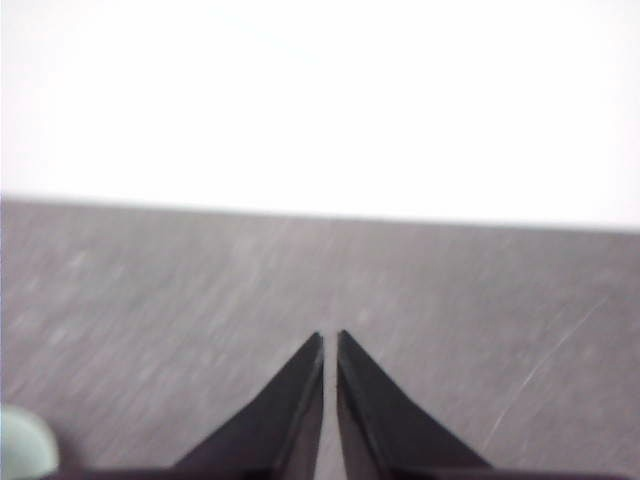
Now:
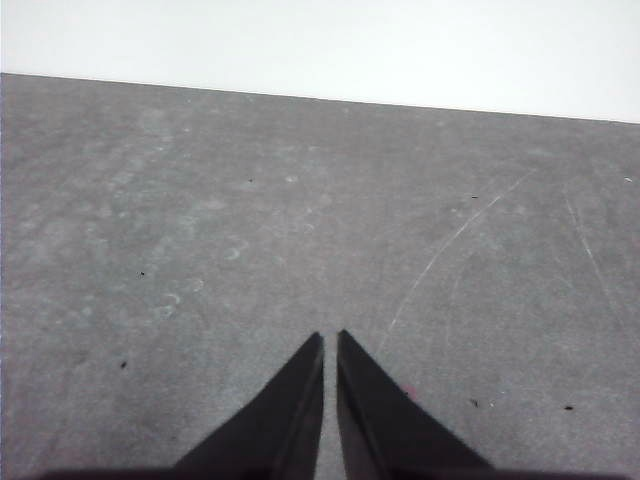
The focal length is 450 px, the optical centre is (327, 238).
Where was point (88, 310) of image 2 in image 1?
hidden
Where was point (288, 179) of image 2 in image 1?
[360, 312]
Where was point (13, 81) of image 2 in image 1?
[130, 209]
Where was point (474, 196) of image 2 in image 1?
[539, 332]
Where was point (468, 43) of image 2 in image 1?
[528, 170]
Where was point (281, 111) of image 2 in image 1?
[353, 233]
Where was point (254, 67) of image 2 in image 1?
[329, 193]
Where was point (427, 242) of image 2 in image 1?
[492, 388]
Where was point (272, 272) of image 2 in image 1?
hidden
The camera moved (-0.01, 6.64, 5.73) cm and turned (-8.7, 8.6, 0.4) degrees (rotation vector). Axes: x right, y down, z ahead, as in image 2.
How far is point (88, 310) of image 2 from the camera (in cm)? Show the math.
In image 1: hidden, so can't triangulate
Estimated depth ~ 29.0 cm
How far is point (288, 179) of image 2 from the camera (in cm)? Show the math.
In image 1: (360, 312)
Lens distortion: small
With the camera's turn undone = (360, 312) rotated by (8.7, -8.6, -0.4) degrees = (292, 243)
Parallax in y = 243 - 179 = 64 px
Pixels from centre = 243 - 238 = 5 px
Depth = (focal length * move down - pixels from centre * move ahead) / parallax = (450 * 6.64 - 5 * 5.73) / 64 = (2988 - 28.65) / 64 = 2959.35 / 64 = 46.2 cm
